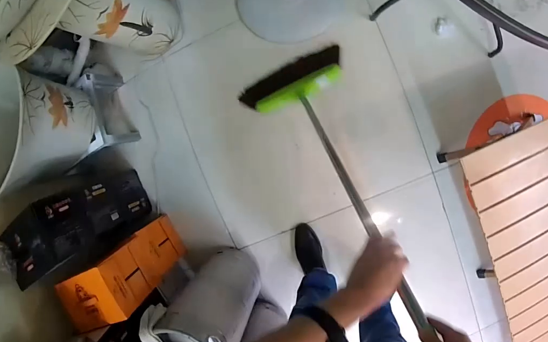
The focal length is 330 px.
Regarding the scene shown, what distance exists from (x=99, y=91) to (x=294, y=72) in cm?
76.1

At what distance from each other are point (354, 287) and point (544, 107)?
111.7cm

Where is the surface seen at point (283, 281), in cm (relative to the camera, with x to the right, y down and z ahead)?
(2.0, 39.5, 114.3)

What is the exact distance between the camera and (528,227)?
0.638m

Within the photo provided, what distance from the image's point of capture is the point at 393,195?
1.106 meters

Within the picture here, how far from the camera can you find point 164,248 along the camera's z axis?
42.00 inches

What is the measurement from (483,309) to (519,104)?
0.851 m

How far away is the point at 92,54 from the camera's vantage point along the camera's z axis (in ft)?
3.393

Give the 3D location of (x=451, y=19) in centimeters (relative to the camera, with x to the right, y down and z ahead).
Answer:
(59.7, -56.1, 96.5)

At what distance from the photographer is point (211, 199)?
1166 mm

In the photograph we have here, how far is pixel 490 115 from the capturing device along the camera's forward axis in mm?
993

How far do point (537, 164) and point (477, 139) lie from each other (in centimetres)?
39.5

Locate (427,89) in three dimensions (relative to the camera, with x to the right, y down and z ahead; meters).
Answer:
(0.510, -0.287, 1.020)

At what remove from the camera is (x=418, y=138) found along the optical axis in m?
1.055

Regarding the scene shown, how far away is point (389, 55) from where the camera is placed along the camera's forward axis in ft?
3.407

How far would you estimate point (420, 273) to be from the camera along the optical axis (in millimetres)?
1109
